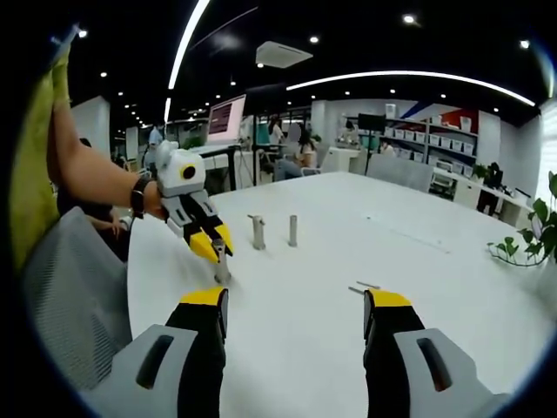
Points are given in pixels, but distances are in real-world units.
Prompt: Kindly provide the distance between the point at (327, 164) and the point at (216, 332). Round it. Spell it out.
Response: one hundred forty-eight inches

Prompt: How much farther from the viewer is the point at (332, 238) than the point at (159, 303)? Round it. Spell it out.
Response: eight inches

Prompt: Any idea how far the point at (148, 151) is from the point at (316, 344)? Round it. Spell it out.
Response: one hundred forty-five inches

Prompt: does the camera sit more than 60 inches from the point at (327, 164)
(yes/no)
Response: yes

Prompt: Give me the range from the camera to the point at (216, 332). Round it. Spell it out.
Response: four inches

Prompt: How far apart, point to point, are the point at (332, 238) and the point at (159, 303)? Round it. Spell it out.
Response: fourteen inches

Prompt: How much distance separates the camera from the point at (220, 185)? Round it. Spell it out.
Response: ninety-three inches

